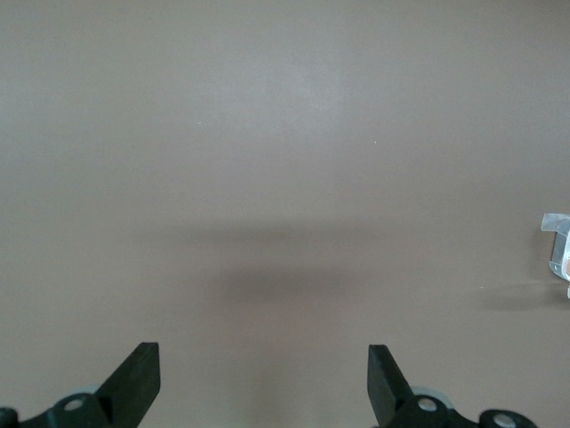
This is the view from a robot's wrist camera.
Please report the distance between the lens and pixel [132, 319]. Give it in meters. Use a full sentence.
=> Pixel [132, 319] lies at roughly 0.610 m from the camera.
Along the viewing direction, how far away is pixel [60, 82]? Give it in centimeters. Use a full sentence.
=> The distance between the lens and pixel [60, 82] is 53.9 cm.
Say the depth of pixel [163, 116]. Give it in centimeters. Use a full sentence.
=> The depth of pixel [163, 116] is 54.9 cm.
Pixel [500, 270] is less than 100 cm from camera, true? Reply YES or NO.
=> YES
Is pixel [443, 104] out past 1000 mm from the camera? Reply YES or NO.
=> NO
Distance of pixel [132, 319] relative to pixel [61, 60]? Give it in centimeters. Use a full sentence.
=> Pixel [61, 60] and pixel [132, 319] sit about 42.5 cm from each other.
